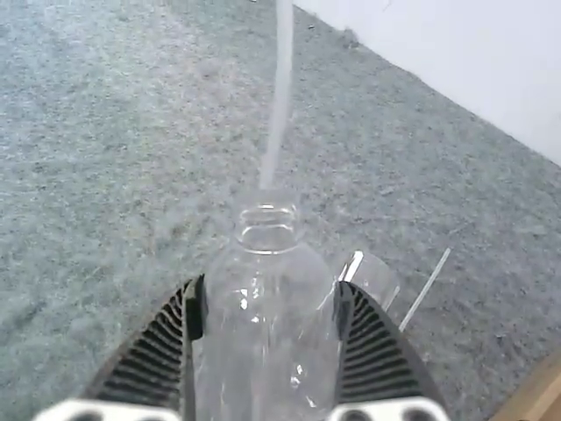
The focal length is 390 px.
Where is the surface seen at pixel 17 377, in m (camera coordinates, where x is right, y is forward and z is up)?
(-0.144, 0.208, -0.088)

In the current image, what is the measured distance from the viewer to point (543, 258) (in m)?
0.318

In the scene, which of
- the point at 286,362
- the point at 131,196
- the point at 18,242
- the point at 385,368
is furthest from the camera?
the point at 131,196

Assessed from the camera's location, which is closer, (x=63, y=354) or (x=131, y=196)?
(x=63, y=354)

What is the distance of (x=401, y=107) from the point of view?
1.428 feet

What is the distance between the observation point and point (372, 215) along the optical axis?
0.322 meters

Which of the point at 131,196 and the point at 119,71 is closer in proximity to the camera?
the point at 131,196

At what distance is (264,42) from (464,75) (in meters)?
0.237

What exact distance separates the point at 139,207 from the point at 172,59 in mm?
218

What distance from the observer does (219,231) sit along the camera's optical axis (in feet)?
0.946

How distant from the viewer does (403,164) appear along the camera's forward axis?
1.217ft

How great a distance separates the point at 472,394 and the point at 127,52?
0.446 m

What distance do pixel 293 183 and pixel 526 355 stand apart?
20.5cm

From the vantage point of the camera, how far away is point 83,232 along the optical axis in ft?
0.892

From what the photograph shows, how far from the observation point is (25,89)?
36.5cm

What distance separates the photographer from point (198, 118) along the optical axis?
0.373 meters

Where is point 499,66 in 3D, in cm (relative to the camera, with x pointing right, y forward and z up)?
(21.9, 41.3, 15.1)

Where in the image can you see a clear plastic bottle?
(265, 254)
